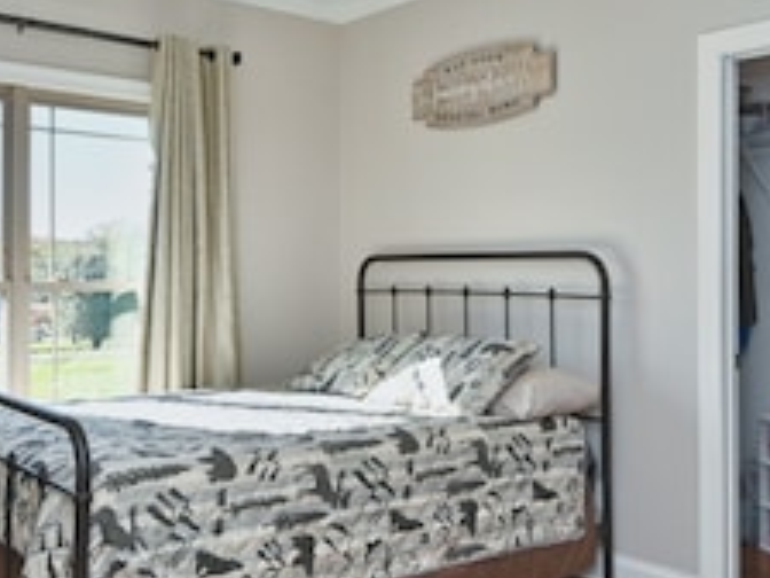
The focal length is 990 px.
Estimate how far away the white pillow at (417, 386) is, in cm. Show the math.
Opposite edges: (364, 402), (454, 402)
Actual size ~ 33.8 cm
Size in pixels = 454 - 364 = 90 px
Depth = focal length * actual size / size in pixels = 990 * 33.8 / 90 = 371.8 cm
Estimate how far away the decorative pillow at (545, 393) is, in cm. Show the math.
Opposite edges: (491, 408), (599, 399)
Actual size ~ 39.1 cm
Size in pixels = sqrt((599 - 491)**2 + (408 - 399)**2) = 108 px
Depth = focal length * actual size / size in pixels = 990 * 39.1 / 108 = 358.4 cm
